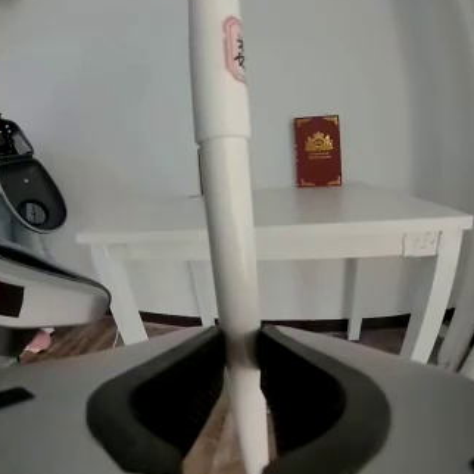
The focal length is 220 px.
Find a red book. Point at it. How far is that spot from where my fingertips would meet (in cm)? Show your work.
Where the fingertips would meet: pixel (230, 325), depth ≈ 10.7 cm
Red book: pixel (314, 134), depth ≈ 79.9 cm
Forward = object depth - fingertip depth = 79.9 - 10.7 = 69.2 cm
Right of the fingertips ≈ 27.4 cm
Down from the fingertips ≈ -38.2 cm
Total distance = √(forward² + right² + down²) = √(69.2² + 27.4² + (-38.2)²) = 83.7 cm
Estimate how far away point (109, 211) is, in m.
1.11
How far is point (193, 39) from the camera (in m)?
0.09
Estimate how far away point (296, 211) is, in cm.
44.4
